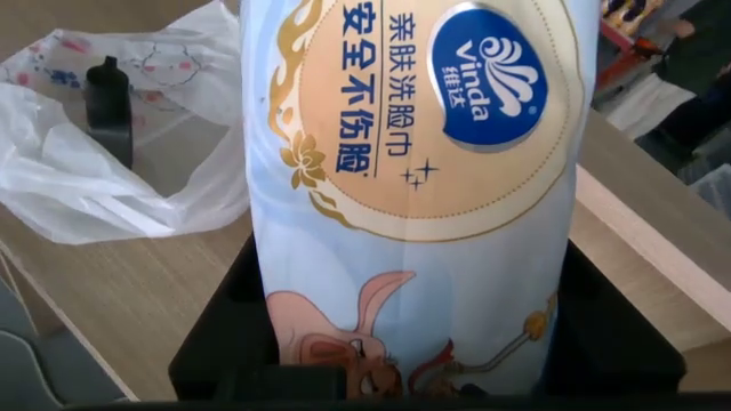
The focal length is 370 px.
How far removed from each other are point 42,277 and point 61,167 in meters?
0.102

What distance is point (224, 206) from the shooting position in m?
0.393

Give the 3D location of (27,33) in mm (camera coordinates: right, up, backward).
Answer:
(-438, 221, -479)

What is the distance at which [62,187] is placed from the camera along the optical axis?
0.334m

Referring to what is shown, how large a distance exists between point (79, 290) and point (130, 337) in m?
0.065

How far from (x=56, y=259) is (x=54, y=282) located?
0.075 ft

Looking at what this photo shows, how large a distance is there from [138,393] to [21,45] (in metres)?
0.457

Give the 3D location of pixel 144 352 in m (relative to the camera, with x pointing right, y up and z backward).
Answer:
(-0.201, -0.136, -0.336)

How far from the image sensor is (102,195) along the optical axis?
337 millimetres

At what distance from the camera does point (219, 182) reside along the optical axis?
1.234 ft

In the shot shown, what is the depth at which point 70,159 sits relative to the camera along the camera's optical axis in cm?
32.9

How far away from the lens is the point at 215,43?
1.541ft

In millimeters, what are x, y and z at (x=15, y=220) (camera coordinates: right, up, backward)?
(-330, -17, -347)

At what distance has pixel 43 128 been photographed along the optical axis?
0.341m

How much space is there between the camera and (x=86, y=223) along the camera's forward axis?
35.5cm

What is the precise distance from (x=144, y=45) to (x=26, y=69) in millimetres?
119

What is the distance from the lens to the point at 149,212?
35.2 centimetres

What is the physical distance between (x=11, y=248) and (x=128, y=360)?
0.148m
